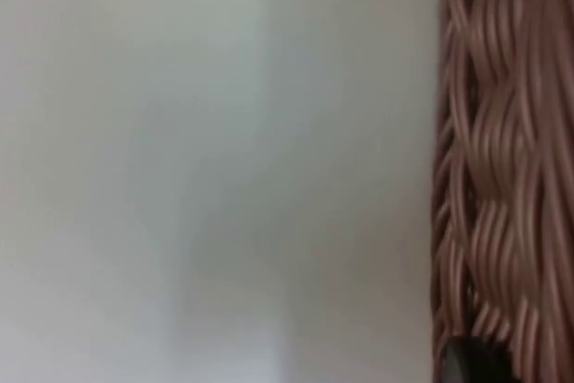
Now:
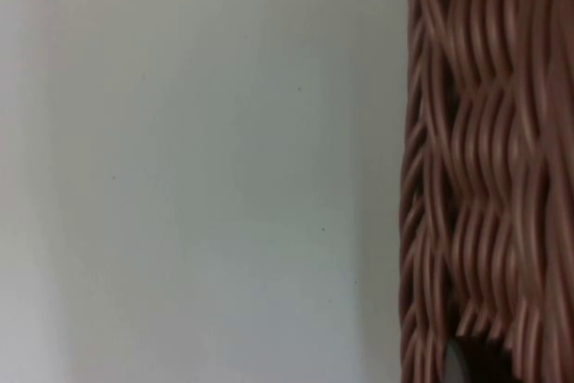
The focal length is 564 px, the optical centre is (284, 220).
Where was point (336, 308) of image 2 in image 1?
out of view
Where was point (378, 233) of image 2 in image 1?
out of view
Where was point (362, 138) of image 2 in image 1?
out of view
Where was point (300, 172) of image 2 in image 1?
out of view
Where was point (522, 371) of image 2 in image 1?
on the gripper
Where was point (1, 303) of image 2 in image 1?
out of view
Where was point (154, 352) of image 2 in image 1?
out of view
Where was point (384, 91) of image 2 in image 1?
out of view
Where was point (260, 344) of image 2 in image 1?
out of view
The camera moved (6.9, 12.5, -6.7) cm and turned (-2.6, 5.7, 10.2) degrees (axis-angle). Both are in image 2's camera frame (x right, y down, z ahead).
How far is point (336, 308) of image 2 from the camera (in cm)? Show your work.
Same point in image 1: out of view, so can't triangulate
Depth ≈ 27.7 cm
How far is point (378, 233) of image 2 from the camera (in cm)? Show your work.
Same point in image 1: out of view, so can't triangulate
Depth ≈ 28.4 cm
